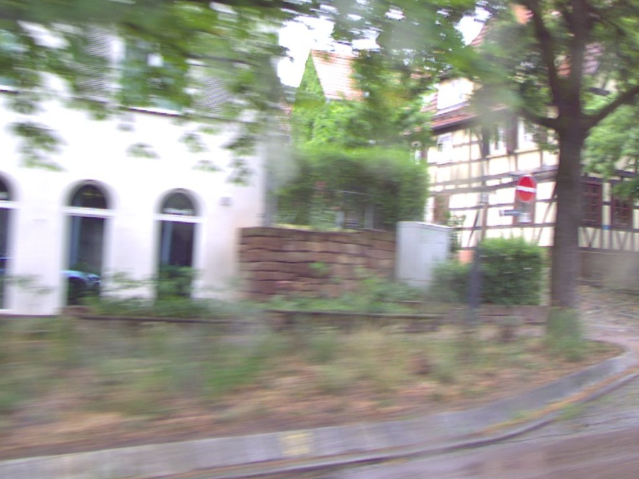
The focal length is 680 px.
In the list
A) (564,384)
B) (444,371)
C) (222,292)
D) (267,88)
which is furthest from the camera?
(222,292)

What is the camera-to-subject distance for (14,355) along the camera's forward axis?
629 cm

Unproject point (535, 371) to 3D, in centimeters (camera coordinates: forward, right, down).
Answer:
(757, 237, 141)

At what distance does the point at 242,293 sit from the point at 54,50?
311 inches

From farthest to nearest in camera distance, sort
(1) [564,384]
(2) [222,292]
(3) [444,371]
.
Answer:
(2) [222,292], (1) [564,384], (3) [444,371]

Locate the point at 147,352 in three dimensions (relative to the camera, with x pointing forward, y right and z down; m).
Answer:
(6.02, -1.55, 0.97)

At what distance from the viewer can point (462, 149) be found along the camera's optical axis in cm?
2624

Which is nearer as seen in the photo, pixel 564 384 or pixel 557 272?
pixel 564 384

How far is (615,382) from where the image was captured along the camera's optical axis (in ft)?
27.3

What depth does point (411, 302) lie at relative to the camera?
13678 millimetres

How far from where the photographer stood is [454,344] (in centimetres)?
748

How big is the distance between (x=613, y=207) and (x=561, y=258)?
1772 cm

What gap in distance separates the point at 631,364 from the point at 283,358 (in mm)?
5236

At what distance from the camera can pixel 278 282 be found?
12799mm

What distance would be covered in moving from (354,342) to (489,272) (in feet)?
26.9

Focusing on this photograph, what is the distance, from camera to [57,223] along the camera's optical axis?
12.4m

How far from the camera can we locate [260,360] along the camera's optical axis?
645 centimetres

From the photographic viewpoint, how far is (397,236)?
15.1 meters

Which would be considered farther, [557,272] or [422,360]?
[557,272]

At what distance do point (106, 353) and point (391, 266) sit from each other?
9507mm

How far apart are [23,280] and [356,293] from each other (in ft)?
19.1

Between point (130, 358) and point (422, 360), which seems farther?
point (422, 360)

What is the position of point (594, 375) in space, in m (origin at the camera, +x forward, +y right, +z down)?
(8.39, 3.35, 1.60)
